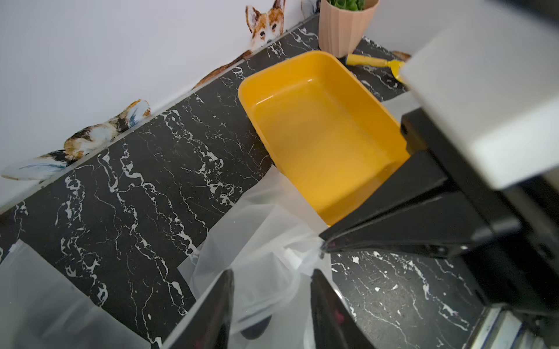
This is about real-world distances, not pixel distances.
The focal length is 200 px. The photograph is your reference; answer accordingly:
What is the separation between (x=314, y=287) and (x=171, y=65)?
0.522 metres

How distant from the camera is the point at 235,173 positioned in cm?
41.6

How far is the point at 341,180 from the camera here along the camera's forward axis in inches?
15.75

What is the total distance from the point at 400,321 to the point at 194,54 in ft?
2.134

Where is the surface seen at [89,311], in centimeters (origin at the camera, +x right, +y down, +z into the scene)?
(-29.7, 21.7, 31.7)

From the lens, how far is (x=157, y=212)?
1.255 feet

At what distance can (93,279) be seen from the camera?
1.104 feet

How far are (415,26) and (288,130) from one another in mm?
439

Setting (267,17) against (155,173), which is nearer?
(155,173)

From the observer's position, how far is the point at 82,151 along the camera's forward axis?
43.5cm

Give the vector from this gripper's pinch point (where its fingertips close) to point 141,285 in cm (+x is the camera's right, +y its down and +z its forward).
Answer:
(-22.4, 13.4, 23.8)

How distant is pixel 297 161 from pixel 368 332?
0.297m

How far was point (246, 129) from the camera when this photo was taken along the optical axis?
0.461 meters

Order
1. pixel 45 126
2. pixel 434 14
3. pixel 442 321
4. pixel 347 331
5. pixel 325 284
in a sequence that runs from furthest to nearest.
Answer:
1. pixel 434 14
2. pixel 45 126
3. pixel 442 321
4. pixel 325 284
5. pixel 347 331

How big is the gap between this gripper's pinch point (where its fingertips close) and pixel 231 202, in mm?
306

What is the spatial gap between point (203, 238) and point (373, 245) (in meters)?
0.325

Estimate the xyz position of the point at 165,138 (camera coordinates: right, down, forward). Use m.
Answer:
(-0.249, -0.069, 0.452)

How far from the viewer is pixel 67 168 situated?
16.80 inches

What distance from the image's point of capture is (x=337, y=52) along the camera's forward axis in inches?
20.66

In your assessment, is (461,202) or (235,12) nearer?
(461,202)

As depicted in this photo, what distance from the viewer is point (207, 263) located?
0.331m

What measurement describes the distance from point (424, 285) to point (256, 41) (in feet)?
2.198

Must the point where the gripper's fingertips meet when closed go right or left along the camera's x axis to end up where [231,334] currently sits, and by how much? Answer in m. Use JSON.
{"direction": "left", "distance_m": 0.032}

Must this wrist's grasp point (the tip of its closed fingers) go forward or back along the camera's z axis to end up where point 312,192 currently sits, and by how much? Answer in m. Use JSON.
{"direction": "forward", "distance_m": 0.296}

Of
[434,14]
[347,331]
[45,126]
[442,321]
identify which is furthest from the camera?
[434,14]

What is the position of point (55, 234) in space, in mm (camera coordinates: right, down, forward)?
(-409, 115, 366)

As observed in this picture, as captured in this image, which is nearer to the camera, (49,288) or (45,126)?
(49,288)
